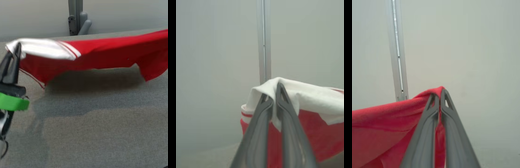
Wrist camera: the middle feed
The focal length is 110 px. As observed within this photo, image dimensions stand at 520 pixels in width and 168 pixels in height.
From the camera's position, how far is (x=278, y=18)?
1.734ft

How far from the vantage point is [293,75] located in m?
0.631

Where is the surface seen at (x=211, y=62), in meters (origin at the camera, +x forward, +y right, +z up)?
(0.507, -0.207, 0.092)

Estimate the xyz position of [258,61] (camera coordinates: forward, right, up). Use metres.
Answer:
(0.561, -0.005, 0.111)

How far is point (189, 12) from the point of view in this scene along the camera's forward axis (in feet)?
1.426

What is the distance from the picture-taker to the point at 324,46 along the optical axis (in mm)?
644

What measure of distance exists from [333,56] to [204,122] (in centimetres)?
81.9

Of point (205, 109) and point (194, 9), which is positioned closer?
point (194, 9)

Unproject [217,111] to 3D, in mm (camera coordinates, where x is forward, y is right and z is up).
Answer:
(567, -201, -128)

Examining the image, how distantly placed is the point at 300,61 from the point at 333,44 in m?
0.266

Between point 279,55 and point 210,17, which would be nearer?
point 210,17

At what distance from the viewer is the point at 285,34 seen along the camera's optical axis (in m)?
0.561

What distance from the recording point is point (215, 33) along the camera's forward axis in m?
0.480

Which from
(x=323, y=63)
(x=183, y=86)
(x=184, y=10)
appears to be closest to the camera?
(x=184, y=10)

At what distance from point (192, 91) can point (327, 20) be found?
791 millimetres

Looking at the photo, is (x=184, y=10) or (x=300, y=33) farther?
(x=300, y=33)

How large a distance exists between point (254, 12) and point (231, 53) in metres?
0.206

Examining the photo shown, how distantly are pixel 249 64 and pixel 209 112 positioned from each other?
0.292 meters

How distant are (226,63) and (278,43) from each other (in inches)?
10.68

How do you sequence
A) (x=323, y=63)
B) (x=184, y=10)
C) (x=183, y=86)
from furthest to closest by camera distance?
(x=323, y=63), (x=183, y=86), (x=184, y=10)

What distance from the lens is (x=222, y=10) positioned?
461 mm

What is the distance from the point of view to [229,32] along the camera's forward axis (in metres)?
0.492

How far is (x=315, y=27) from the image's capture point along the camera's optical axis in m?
0.597
